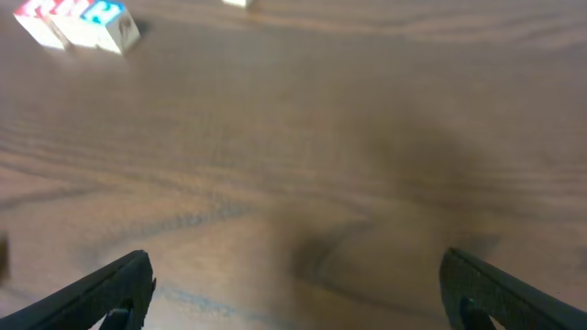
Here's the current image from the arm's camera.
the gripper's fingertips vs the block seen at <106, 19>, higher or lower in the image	lower
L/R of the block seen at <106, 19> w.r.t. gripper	left
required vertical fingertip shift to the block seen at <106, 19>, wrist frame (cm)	up by 7.9
